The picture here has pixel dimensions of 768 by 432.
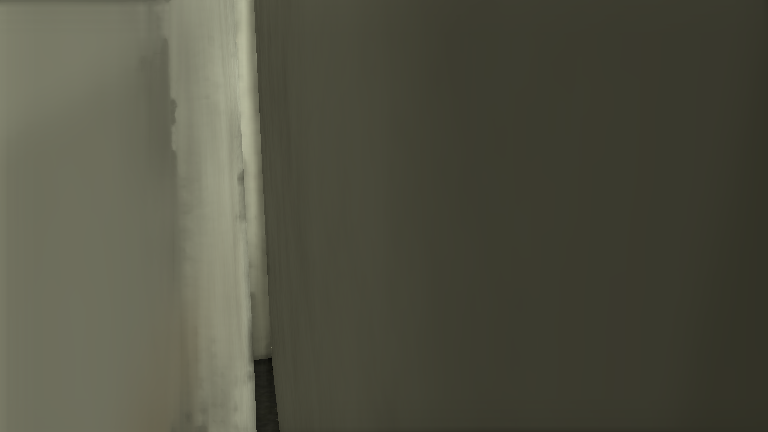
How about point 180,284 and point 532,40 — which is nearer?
point 532,40

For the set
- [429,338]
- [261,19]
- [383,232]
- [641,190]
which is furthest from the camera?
[261,19]

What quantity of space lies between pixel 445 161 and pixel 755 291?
0.455 ft

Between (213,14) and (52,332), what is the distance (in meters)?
0.529

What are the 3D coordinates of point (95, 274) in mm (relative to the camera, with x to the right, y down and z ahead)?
(-47, 10, 90)

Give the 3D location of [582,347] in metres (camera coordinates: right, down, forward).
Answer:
(0.047, 0.031, 0.131)

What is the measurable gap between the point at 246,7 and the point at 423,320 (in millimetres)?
2959

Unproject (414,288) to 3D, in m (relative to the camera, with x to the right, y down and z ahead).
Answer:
(0.015, 0.035, 0.267)

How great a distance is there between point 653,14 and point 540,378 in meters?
0.096

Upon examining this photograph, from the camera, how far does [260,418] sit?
8.440 feet

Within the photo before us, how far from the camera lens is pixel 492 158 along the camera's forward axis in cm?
17.4

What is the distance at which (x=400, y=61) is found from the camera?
0.270 meters

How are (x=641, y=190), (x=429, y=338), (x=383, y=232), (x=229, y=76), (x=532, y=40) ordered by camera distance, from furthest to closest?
(x=229, y=76) → (x=383, y=232) → (x=429, y=338) → (x=532, y=40) → (x=641, y=190)

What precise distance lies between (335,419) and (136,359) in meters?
0.496

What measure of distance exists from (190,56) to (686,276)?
249mm

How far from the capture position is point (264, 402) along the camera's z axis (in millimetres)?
2719

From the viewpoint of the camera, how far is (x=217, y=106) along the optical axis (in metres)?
0.520

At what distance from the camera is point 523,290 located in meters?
0.159

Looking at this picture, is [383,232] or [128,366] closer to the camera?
[128,366]

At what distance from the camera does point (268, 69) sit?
5.456ft

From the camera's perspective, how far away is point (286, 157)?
109.6cm

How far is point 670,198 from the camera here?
3.99 inches

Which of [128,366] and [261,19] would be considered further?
[261,19]
